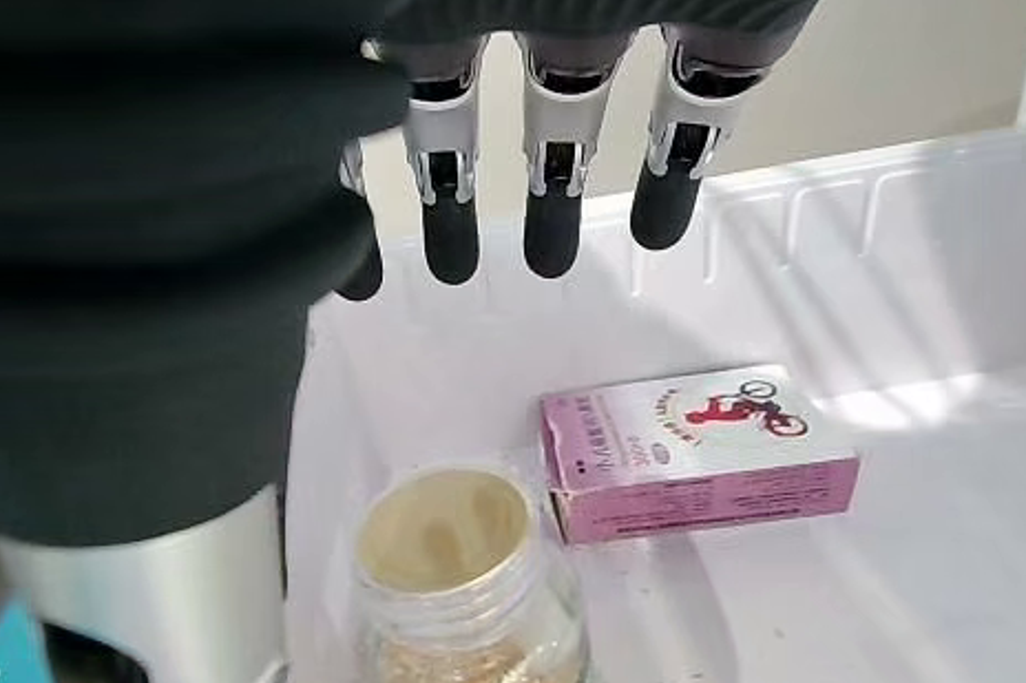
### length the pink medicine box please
I'd say 111 millimeters.

